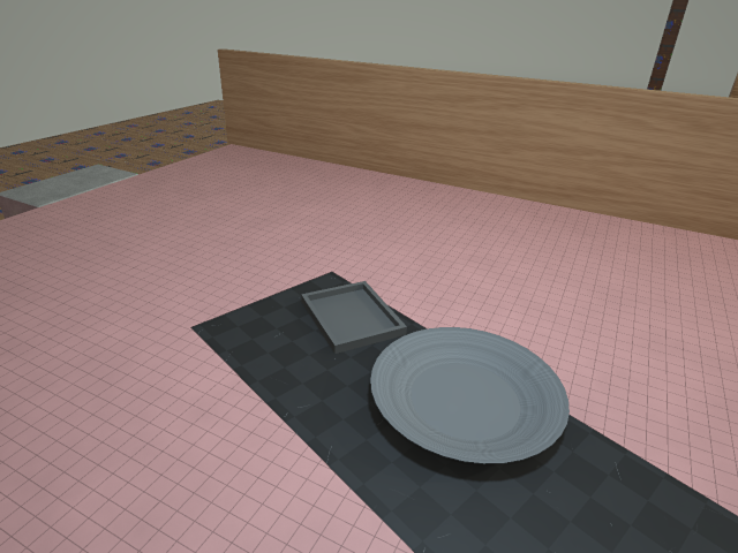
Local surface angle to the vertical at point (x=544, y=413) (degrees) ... 61
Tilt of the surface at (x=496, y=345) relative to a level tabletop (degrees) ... 29
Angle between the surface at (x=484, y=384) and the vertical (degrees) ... 90
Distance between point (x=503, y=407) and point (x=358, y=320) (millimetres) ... 204
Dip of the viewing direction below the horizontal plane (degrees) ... 30
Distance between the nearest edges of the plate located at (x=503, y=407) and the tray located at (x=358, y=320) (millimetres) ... 28
